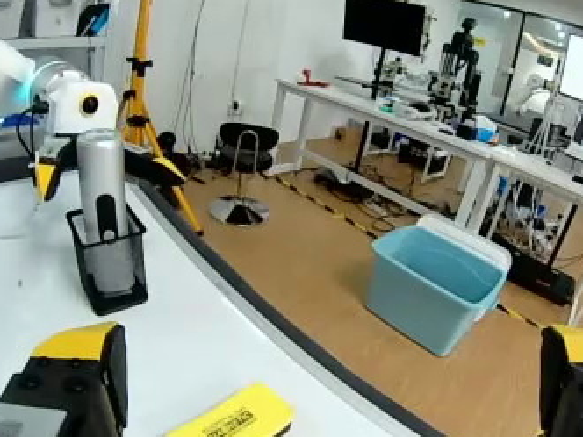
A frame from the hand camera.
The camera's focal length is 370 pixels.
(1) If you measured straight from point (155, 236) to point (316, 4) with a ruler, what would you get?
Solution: Just about 10.7 feet.
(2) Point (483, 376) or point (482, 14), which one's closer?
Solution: Looks like point (483, 376).
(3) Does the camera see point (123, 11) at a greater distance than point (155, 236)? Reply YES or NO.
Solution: YES
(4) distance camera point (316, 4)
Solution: I'd estimate 10.0 feet.
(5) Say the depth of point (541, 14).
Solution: It's about 13.0 feet away.
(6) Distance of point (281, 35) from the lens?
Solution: Depth: 9.7 feet.
